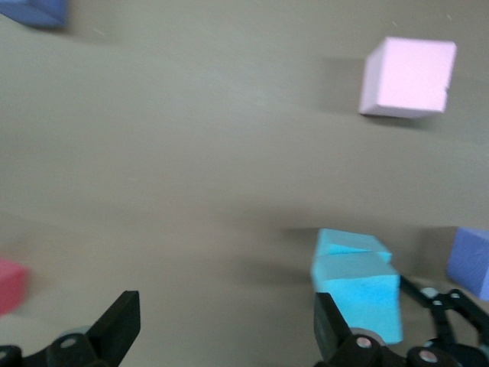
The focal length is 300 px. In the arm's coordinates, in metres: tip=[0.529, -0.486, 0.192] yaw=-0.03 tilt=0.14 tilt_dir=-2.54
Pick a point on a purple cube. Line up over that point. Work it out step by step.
Purple cube: pixel (467, 269)
Going straight down, the gripper lands at: (256, 210)
Gap right in the image: about 0.227 m
Gap up in the image: about -0.055 m
Image right, in the arm's axes = (cos(yaw), sin(yaw)) = (cos(-0.03), sin(-0.03)) = (1.000, -0.030)
Image up, in the arm's axes = (-sin(yaw), cos(yaw)) = (0.030, 1.000)
Move = gap right * image right + gap up * image up = 0.227 * (1.000, -0.030) + (-0.055) * (0.030, 1.000) = (0.225, -0.062) m
Goal = tip + move = (0.529, -0.486) + (0.225, -0.062) = (0.754, -0.548) m
Distance to move = sqrt(0.225^2 + (-0.062)^2) = 0.233 m
Lined up already (within 0.02 m)? 0.233 >= 0.02, so no
